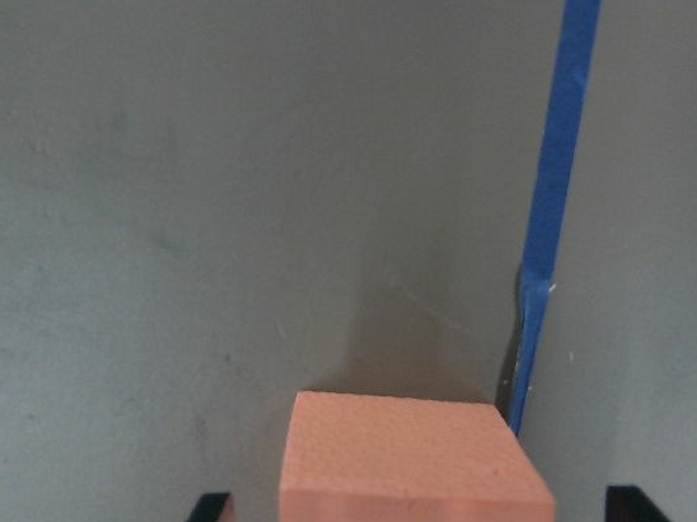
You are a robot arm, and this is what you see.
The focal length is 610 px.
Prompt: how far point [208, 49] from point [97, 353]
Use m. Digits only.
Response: 0.093

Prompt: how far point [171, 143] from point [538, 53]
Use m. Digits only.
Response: 0.106

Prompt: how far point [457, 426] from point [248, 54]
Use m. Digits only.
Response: 0.116

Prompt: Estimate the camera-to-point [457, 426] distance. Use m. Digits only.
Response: 0.162

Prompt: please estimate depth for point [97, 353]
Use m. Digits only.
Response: 0.180

